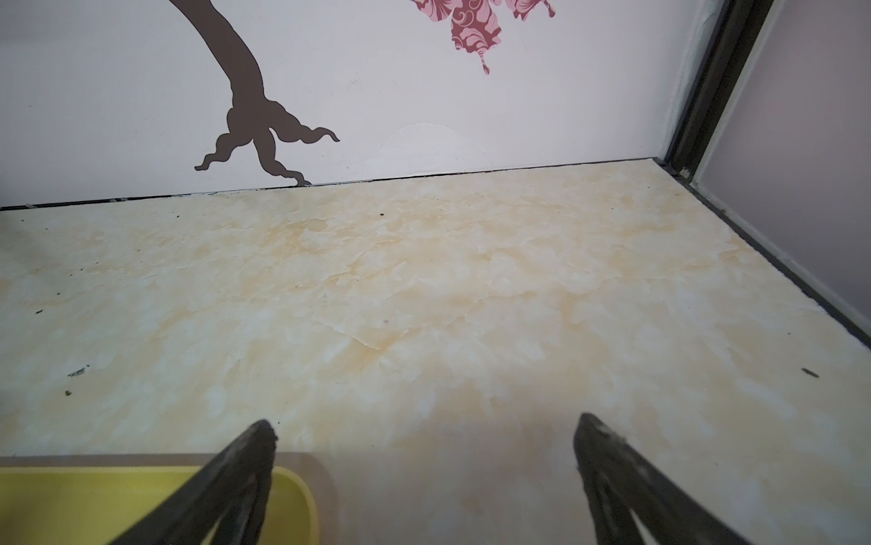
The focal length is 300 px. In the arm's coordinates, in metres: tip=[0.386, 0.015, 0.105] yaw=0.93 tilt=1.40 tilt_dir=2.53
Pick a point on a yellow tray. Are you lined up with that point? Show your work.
Yellow tray: pixel (74, 506)
Going straight down, the gripper lands at: (447, 533)
Gap right in the picture ≈ -0.214 m
Gap up in the picture ≈ 0.015 m
Picture right, in the arm's axes = (cos(yaw), sin(yaw)) = (cos(0.93), sin(0.93)) = (0.598, 0.802)
Picture up, in the arm's axes = (-sin(yaw), cos(yaw)) = (-0.802, 0.598)
Move = gap right * picture right + gap up * picture up = -0.214 * (0.598, 0.802) + 0.015 * (-0.802, 0.598) = (-0.140, -0.163) m
New position = tip + move = (0.386, 0.015) + (-0.140, -0.163) = (0.246, -0.148) m
Length of the move = sqrt((-0.140)^2 + (-0.163)^2) = 0.215 m
Lined up (within 0.02 m)? 0.215 >= 0.02, so no
